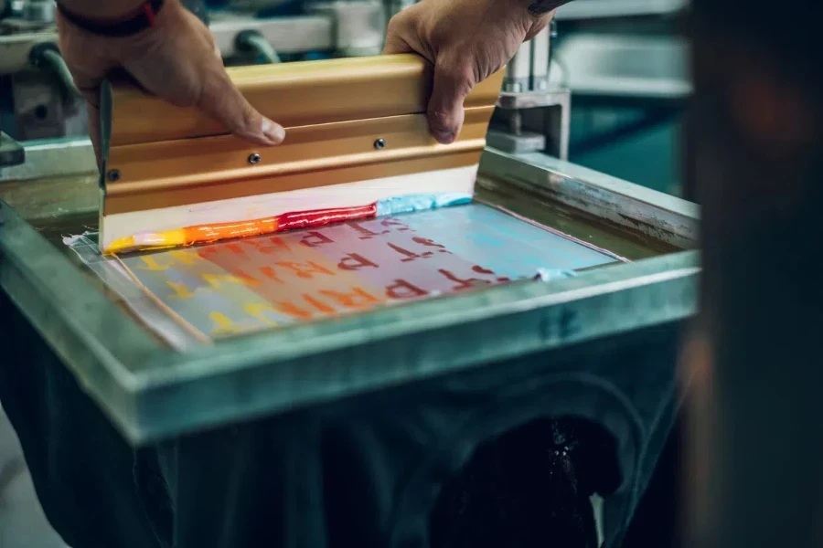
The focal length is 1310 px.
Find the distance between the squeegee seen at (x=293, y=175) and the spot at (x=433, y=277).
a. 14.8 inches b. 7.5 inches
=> b
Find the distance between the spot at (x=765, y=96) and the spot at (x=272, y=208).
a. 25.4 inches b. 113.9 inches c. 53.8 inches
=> a
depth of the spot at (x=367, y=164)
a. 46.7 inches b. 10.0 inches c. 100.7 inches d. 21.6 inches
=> a
